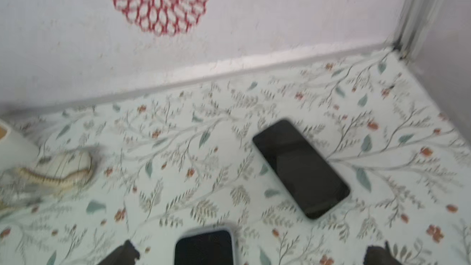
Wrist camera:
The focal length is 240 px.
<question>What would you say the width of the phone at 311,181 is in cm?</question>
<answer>6.7 centimeters</answer>
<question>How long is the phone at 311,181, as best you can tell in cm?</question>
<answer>14.4 centimeters</answer>
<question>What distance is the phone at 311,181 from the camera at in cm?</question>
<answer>32.2 centimeters</answer>
